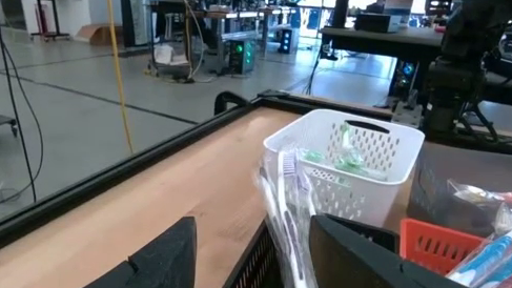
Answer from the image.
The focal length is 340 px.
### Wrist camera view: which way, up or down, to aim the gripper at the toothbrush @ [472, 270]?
down

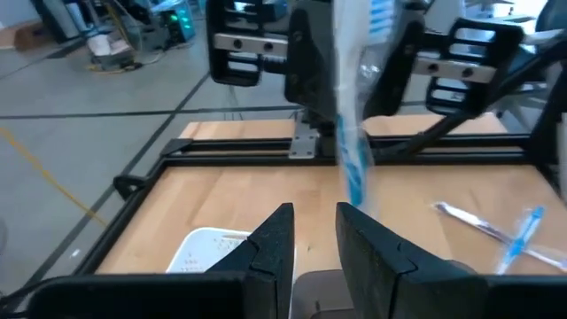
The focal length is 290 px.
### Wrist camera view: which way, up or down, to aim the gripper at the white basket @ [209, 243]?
down

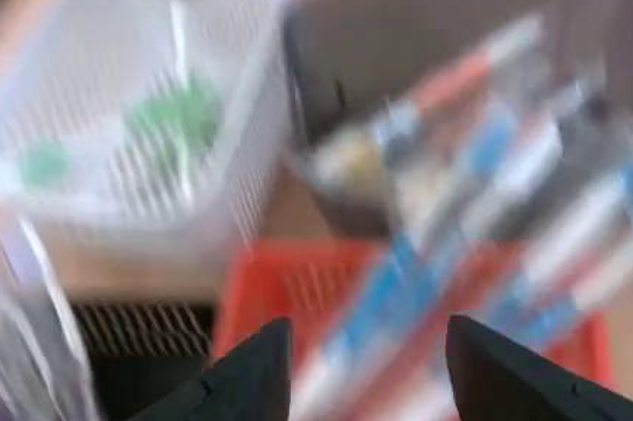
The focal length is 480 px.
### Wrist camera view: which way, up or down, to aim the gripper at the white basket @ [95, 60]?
up

